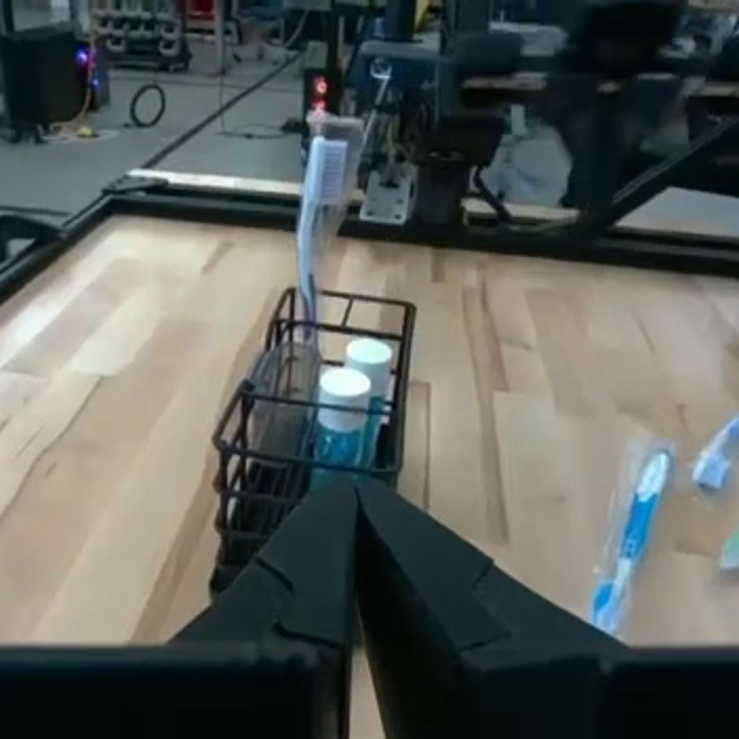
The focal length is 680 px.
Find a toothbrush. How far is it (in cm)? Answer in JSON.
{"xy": [613, 588], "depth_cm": 35.0}
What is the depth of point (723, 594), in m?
0.350
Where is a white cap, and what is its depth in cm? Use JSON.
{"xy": [348, 388], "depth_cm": 30.4}
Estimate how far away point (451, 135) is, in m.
0.671
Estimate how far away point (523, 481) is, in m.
0.414
